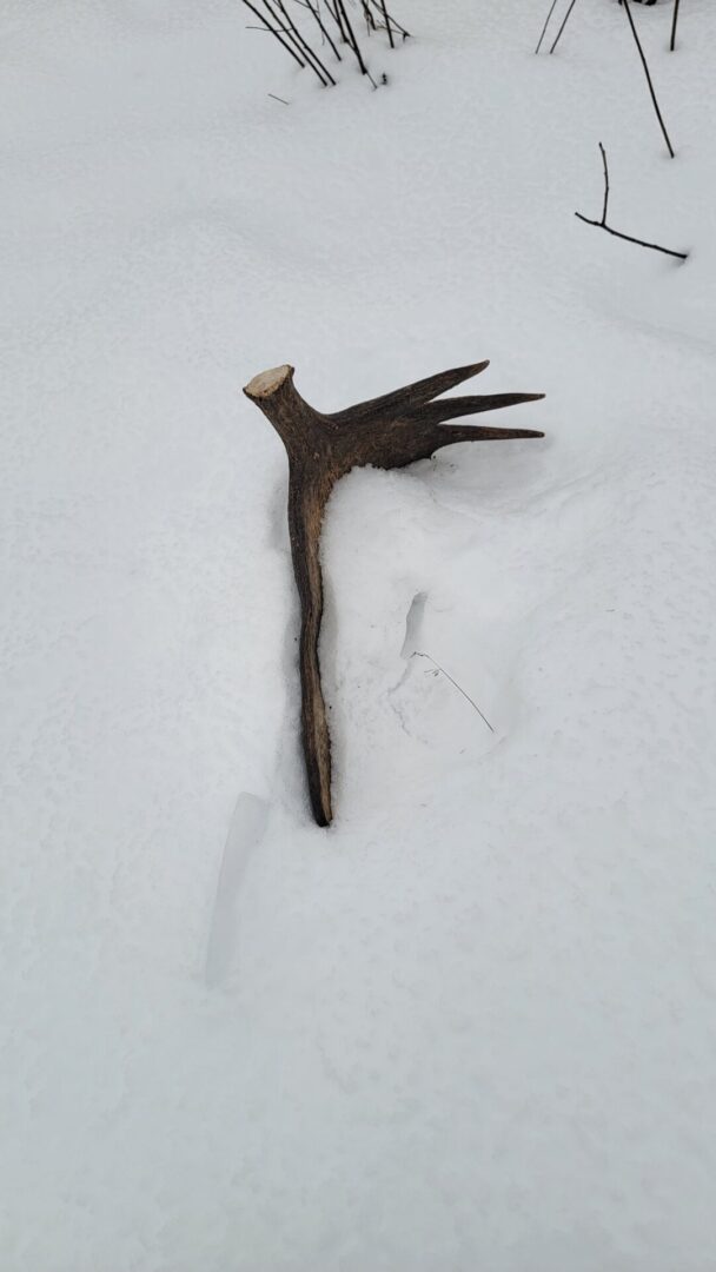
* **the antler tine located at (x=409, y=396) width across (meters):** 0.04
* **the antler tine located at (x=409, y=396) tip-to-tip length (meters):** 0.23
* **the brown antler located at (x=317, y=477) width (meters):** 0.35
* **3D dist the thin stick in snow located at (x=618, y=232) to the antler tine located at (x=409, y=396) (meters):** 0.56
